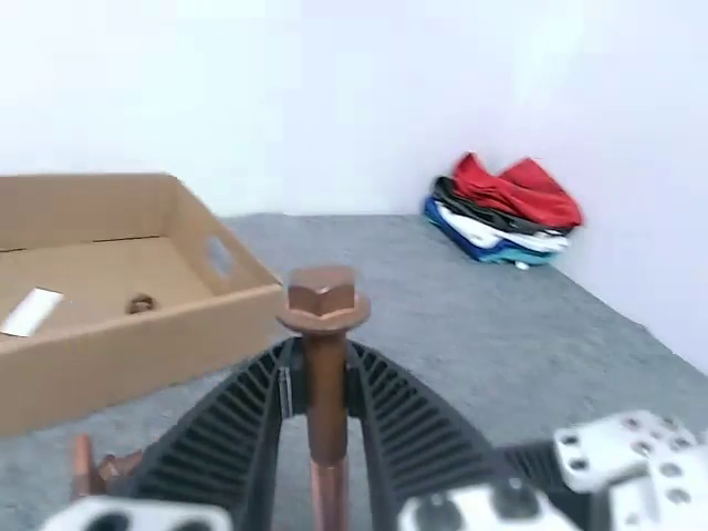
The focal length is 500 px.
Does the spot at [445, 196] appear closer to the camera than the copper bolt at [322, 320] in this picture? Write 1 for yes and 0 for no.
0
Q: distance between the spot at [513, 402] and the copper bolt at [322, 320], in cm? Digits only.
37.8
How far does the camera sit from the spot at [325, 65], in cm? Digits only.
54.0
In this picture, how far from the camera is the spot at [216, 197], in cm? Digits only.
55.6
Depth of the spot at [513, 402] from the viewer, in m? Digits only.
0.441
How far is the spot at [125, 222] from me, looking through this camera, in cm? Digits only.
45.2
